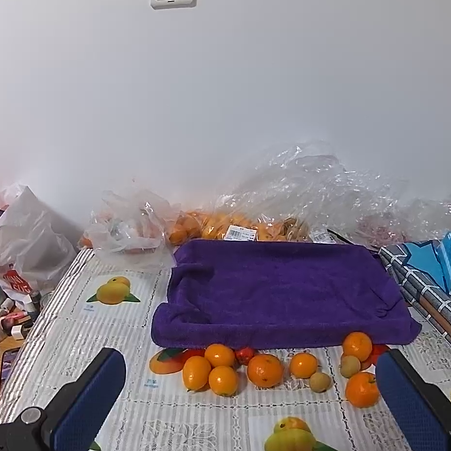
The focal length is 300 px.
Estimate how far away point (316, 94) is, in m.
0.53
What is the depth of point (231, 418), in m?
0.29
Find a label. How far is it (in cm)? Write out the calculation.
Position in the image: (235, 232)
Opposite edges: (226, 232), (255, 234)
Size in the image = sqrt((255 - 226)^2 + (234 - 232)^2) = 29 px
Actual size ≈ 5.7 cm
Depth = focal length * actual size / size in the image = 300 * 5.7 / 29 = 59.0 cm
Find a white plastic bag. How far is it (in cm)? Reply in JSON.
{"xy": [19, 247], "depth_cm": 47.3}
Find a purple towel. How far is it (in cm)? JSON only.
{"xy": [260, 295], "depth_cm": 45.9}
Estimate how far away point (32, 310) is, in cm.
52.2
